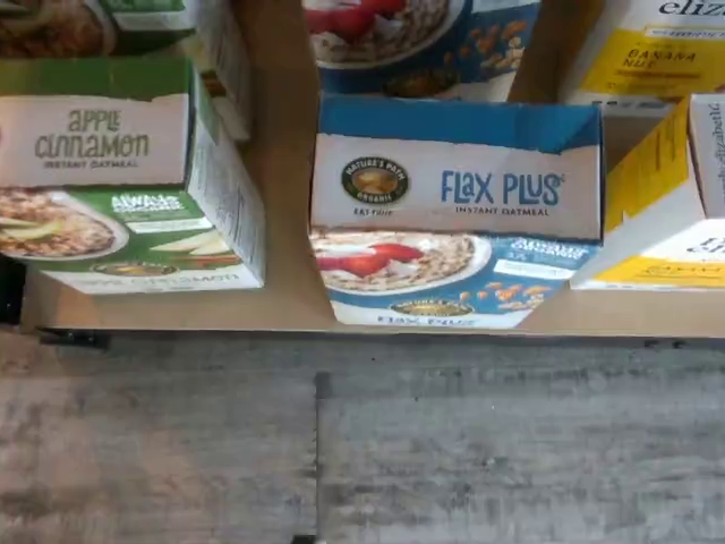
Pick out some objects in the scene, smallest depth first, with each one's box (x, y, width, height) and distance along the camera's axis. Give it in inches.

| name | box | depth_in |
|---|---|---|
| green oatmeal box | [0, 57, 265, 238] | 11.4 |
| blue oatmeal box | [310, 95, 293, 234] | 11.5 |
| yellow white food box | [572, 95, 153, 195] | 12.7 |
| green oatmeal box | [0, 0, 250, 141] | 15.0 |
| blue oatmeal box | [302, 0, 238, 101] | 15.4 |
| yellow white food box | [560, 0, 165, 117] | 16.2 |

